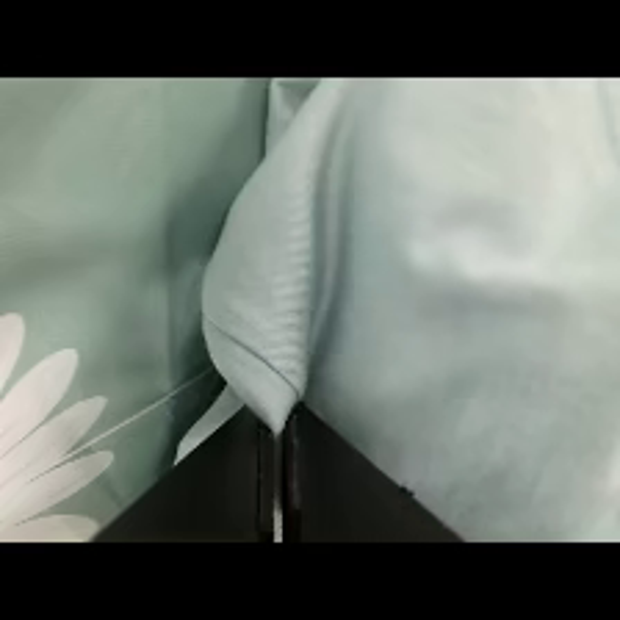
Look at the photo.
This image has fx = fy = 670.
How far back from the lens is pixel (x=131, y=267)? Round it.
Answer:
17 cm
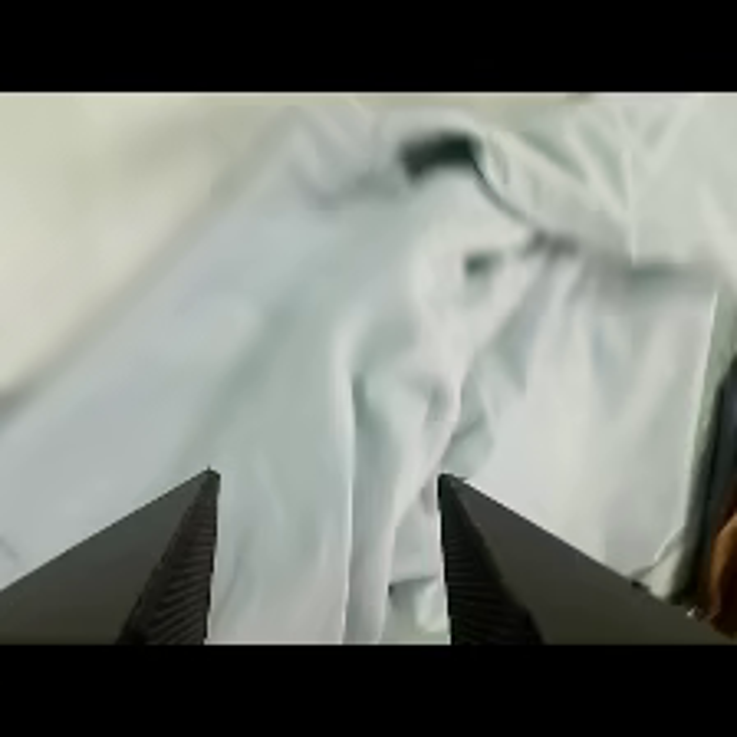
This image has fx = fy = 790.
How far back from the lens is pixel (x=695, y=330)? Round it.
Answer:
56 cm
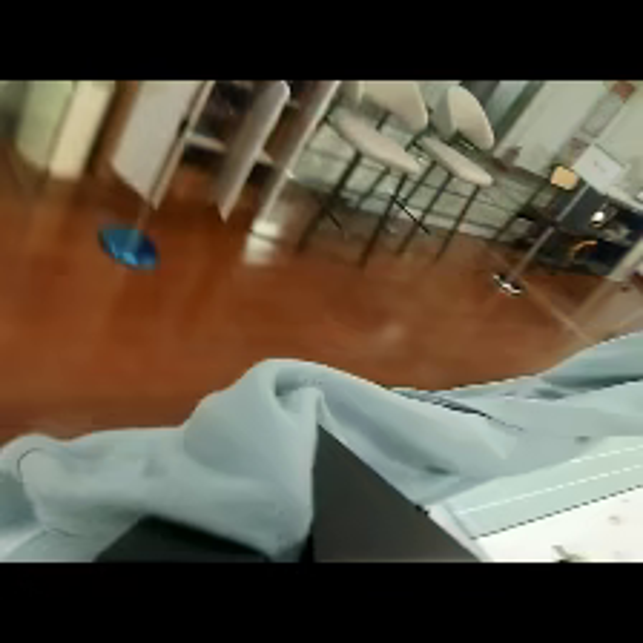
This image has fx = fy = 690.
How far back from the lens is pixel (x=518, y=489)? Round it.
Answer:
122 cm
